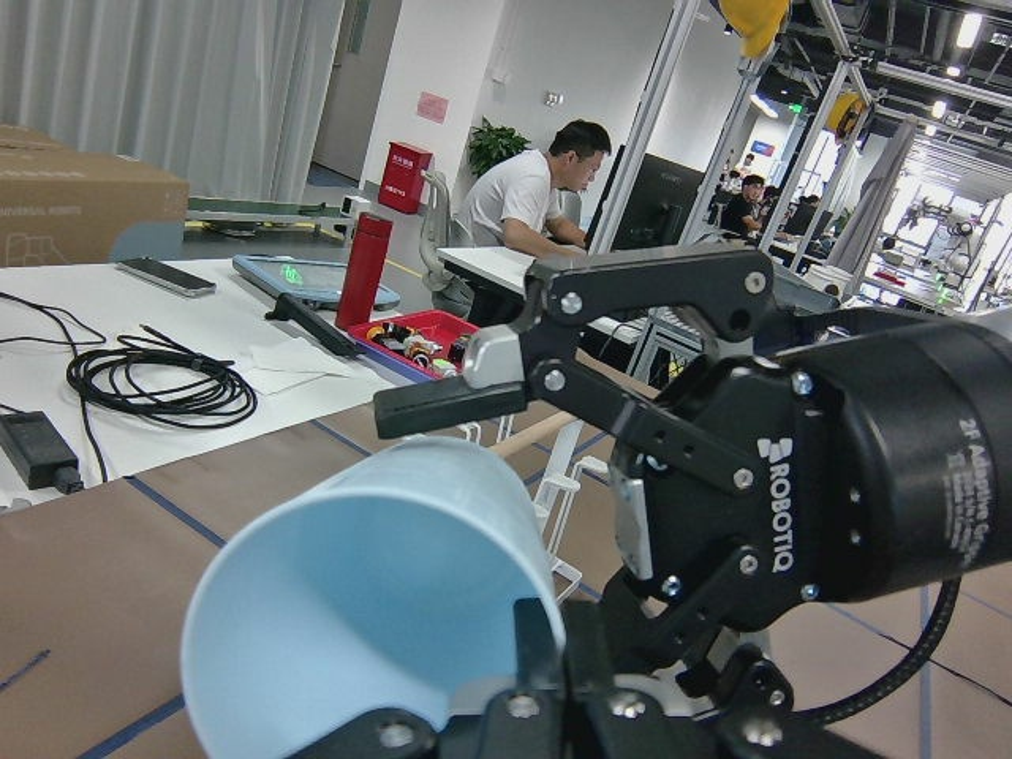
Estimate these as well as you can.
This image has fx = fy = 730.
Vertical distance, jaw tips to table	32.3 centimeters
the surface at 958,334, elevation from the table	40.4 centimeters
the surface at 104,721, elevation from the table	0.0 centimeters
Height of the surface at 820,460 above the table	36.2 centimeters
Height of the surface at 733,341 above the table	38.5 centimeters
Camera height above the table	42.7 centimeters
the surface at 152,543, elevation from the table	0.0 centimeters
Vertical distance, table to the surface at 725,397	37.1 centimeters
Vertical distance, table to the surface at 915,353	39.6 centimeters
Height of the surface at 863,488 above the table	36.4 centimeters
